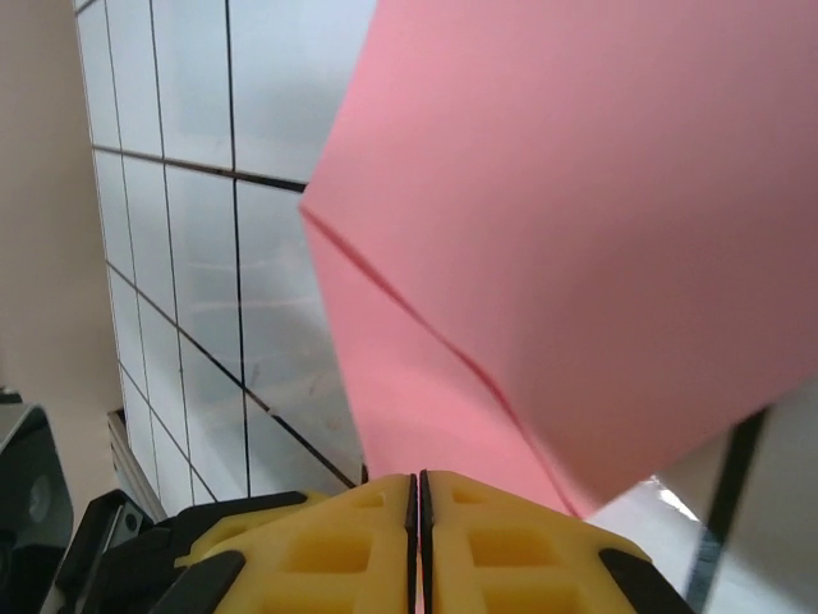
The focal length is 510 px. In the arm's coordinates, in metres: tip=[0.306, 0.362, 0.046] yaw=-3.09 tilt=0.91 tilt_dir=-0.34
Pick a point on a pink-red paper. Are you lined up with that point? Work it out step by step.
Pink-red paper: pixel (560, 205)
Going straight down, the gripper lands at: (531, 447)
Offset right in the picture ≈ 0.008 m
Offset up in the picture ≈ 0.053 m
Picture right, in the arm's axes = (cos(yaw), sin(yaw)) = (cos(-3.09), sin(-3.09)) = (-0.999, -0.052)
Picture up, in the arm's axes = (-sin(yaw), cos(yaw)) = (0.052, -0.999)
Move = offset right × picture right + offset up × picture up = 0.008 × (-0.999, -0.052) + 0.053 × (0.052, -0.999) = (-0.005, -0.053) m
New position = tip + move = (0.306, 0.362) + (-0.005, -0.053) = (0.301, 0.309) m
Distance to move = √((-0.005)² + (-0.053)²) = 0.053 m
Lined up (within 0.02 m)? 0.053 ≥ 0.02, so no
